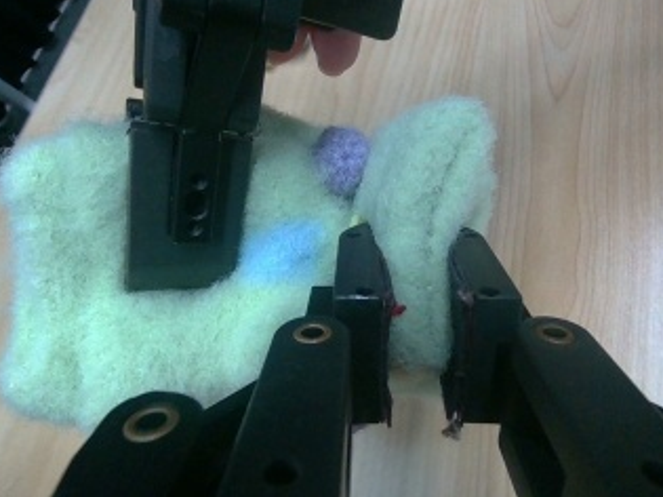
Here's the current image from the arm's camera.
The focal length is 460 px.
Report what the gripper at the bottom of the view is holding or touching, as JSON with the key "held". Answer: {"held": "fuzzy pale green material"}
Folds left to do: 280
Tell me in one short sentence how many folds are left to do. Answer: There are 280 folds left to do.
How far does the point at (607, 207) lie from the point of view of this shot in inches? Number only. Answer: 7.4
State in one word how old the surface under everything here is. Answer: Unknown
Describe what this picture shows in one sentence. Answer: Black robotic grippers are working with a fuzzy pale green piece of material, which has a blue patch and a purple ball-like spot, on a light wood-grain surface.
